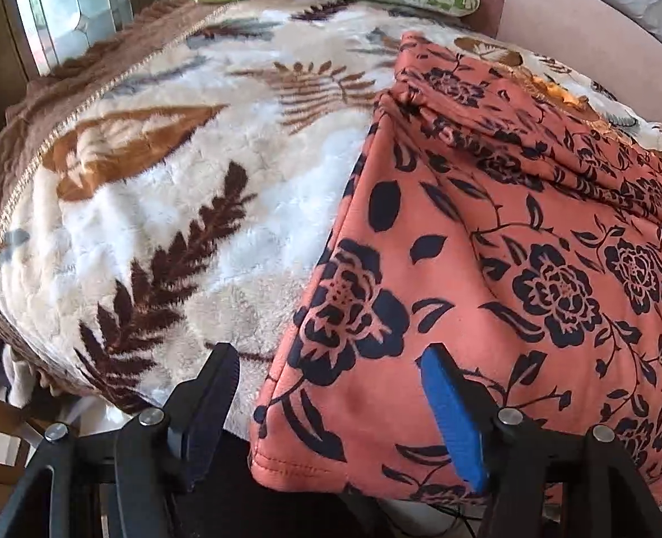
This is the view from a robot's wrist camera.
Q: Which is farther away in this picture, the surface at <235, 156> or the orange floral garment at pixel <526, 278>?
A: the surface at <235, 156>
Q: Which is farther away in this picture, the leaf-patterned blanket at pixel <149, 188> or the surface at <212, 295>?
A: the leaf-patterned blanket at pixel <149, 188>
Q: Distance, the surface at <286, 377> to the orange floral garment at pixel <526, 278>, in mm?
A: about 148 mm
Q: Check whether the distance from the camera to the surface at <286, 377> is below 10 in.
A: yes
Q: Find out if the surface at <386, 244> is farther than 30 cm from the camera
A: no
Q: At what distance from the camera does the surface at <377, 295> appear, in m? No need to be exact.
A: about 0.17 m
